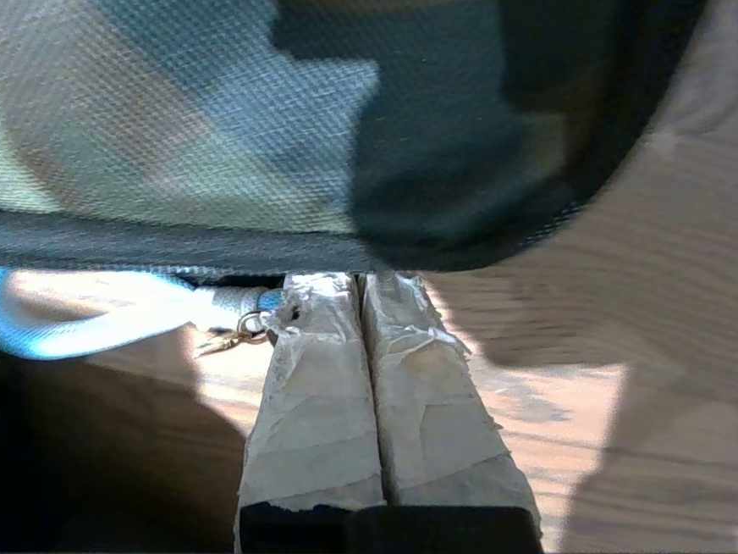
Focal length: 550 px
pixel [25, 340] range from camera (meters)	0.303
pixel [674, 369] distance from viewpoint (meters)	0.321
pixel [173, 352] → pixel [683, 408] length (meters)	0.299
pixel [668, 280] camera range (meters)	0.294
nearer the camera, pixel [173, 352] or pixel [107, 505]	pixel [173, 352]
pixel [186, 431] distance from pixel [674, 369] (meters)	0.293
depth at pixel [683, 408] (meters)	0.335
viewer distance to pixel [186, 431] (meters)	0.346
